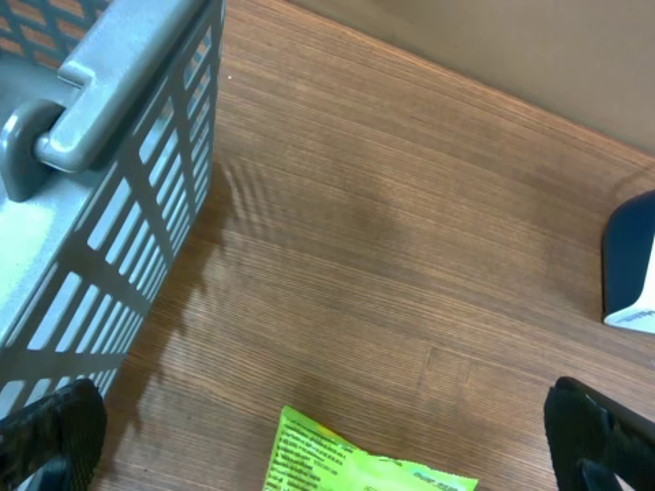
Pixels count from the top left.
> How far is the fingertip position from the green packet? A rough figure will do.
10 inches.
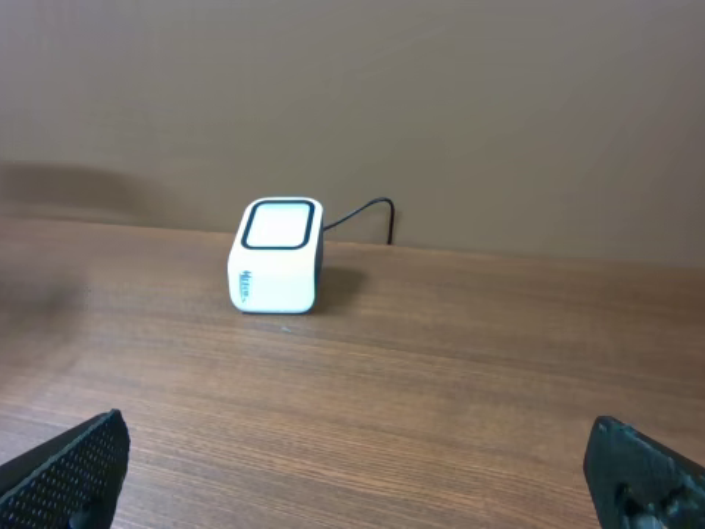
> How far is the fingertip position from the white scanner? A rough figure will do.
15 inches.
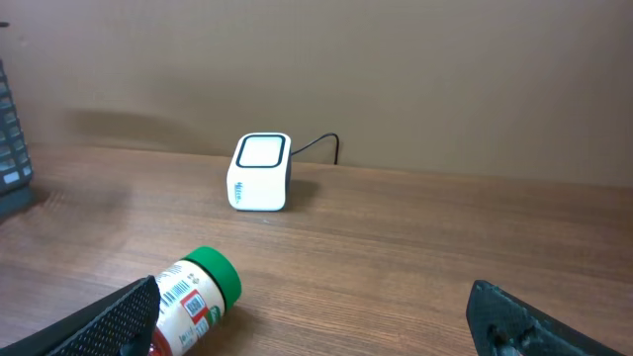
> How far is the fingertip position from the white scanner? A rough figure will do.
15 inches.
